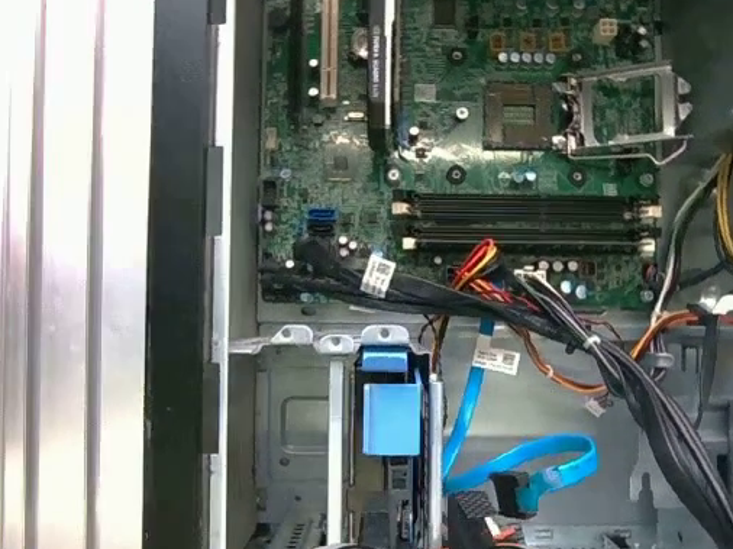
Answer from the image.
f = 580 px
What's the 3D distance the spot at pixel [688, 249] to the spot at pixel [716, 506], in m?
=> 0.178 m
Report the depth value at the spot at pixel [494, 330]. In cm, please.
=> 31.4 cm
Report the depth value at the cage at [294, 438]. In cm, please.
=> 36.4 cm
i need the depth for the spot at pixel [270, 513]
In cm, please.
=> 36.0 cm
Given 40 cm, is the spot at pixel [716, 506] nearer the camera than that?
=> Yes
